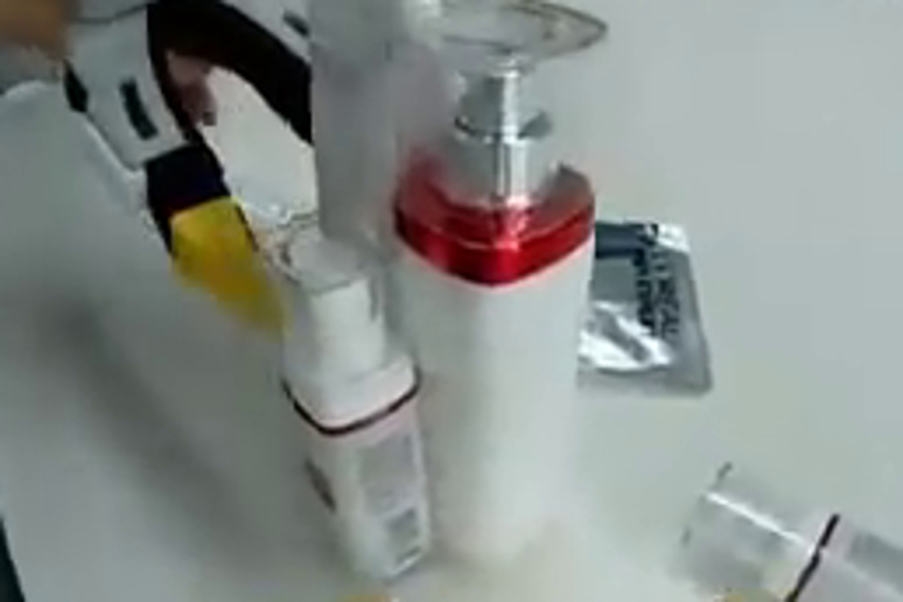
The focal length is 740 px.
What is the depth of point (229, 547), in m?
0.217
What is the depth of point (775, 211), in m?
0.414
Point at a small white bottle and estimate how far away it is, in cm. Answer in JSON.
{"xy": [351, 383], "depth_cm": 15.9}
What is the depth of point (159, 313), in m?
0.305
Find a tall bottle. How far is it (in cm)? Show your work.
Location: (491, 218)
Edge pixels: (398, 276), (586, 283)
Size in the image = √((586 − 398)² + (283 − 276)²) = 188 px
Actual size ≈ 4.2 cm
Depth = focal length × actual size / size in the image = 740 × 4.2 / 188 = 16.5 cm
